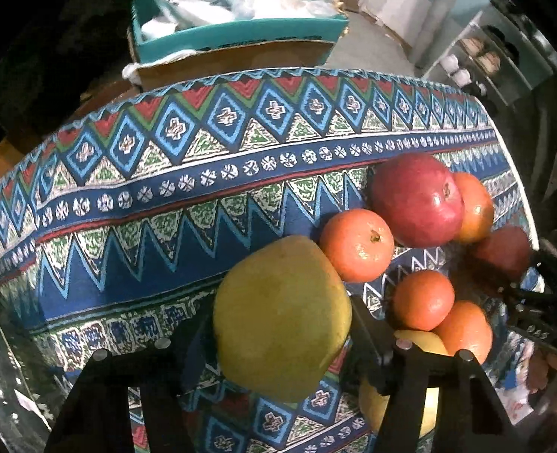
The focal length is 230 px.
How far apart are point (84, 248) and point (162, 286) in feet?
0.181

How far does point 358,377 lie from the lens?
0.433 ft

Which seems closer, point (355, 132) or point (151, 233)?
point (151, 233)

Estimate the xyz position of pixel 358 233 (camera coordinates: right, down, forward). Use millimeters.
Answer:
(42, 4, 116)

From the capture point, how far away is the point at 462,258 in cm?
18.3

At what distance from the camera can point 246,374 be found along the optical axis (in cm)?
8.0

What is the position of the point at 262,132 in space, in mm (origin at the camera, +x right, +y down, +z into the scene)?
(-11, -67, 154)

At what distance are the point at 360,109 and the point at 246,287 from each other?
0.175m

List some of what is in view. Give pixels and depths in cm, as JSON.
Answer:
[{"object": "yellow pear", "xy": [279, 318], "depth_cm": 8.2}]

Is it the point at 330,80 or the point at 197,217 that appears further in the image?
the point at 330,80

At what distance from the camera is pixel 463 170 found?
0.214m

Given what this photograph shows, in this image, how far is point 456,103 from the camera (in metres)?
0.225

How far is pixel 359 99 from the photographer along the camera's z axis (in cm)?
17.4

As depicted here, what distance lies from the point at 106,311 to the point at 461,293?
0.960ft

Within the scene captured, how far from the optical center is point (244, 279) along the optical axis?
0.308 ft

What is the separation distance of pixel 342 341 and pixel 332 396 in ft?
0.265

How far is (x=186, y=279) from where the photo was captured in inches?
4.83

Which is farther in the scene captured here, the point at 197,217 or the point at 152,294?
the point at 197,217
